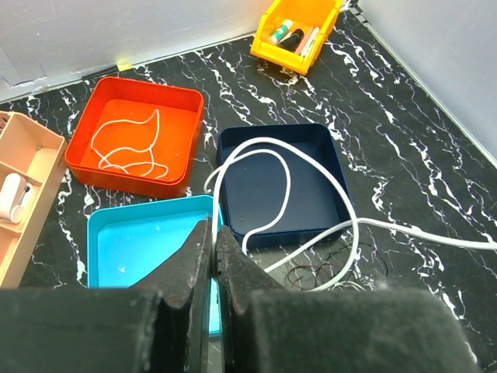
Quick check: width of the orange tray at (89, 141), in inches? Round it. 8 in
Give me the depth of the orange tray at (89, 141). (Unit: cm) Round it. 57 cm
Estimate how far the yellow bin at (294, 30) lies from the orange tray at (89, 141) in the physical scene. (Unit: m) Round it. 0.48 m
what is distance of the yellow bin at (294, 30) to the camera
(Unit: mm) 709 mm
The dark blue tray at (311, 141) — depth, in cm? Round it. 59 cm
